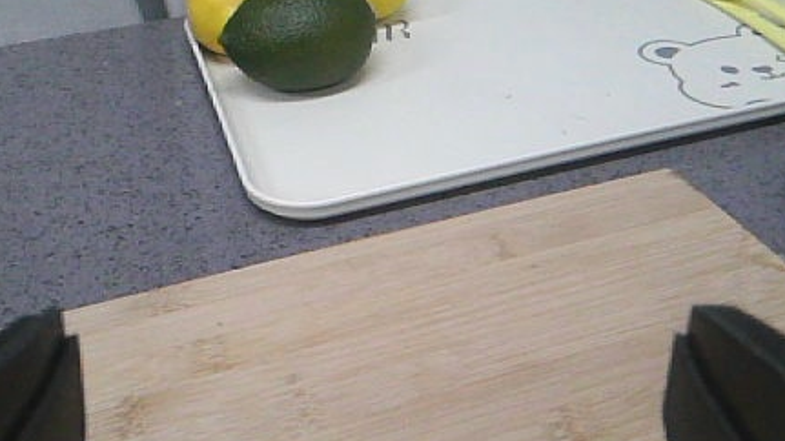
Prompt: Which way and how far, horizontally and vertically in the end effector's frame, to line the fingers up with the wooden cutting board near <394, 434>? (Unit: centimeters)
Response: right: 0.9 cm / down: 10.8 cm

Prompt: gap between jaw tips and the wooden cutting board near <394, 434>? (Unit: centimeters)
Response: 17.5 cm

